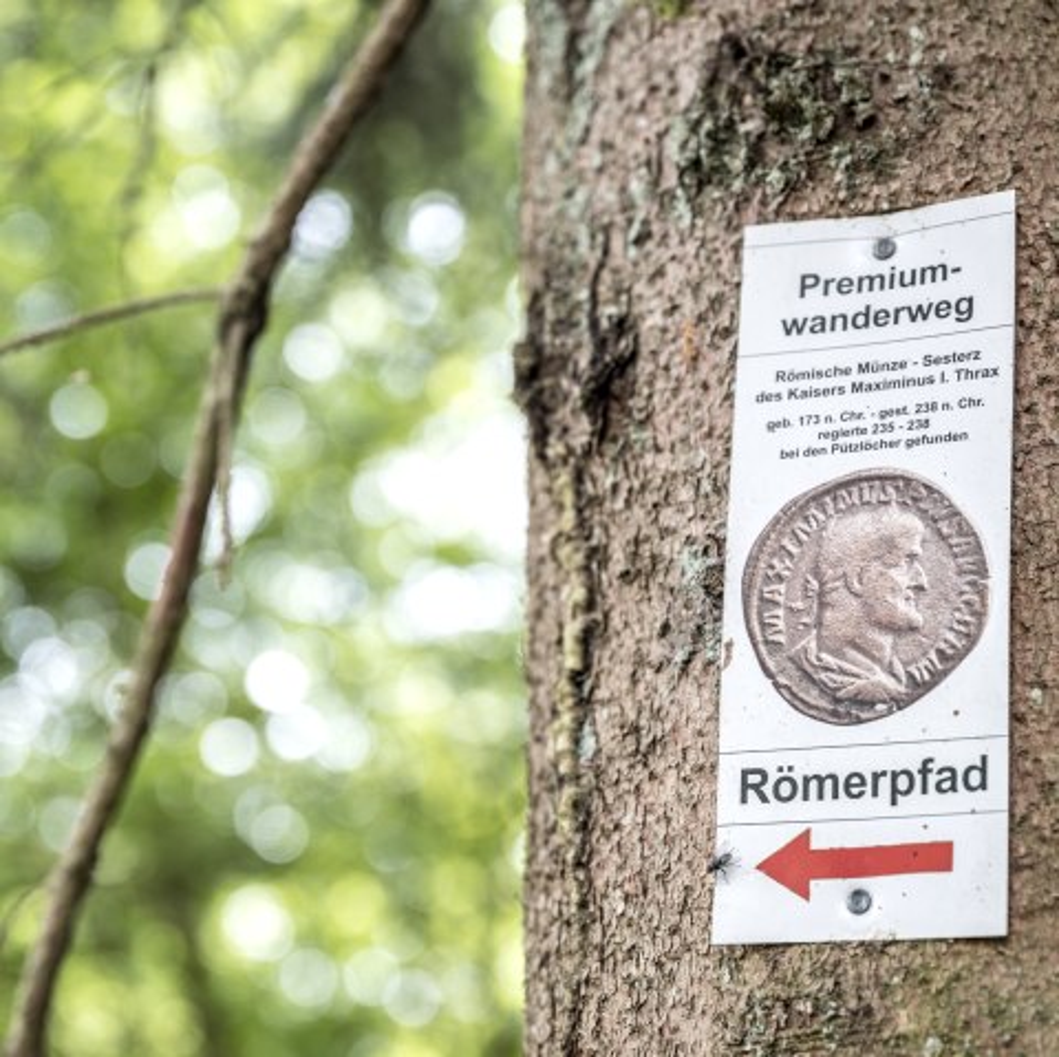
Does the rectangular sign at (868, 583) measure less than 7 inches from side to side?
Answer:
yep
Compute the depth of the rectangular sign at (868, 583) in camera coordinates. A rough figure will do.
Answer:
0.78 metres
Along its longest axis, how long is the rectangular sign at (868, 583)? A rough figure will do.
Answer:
0.20 metres
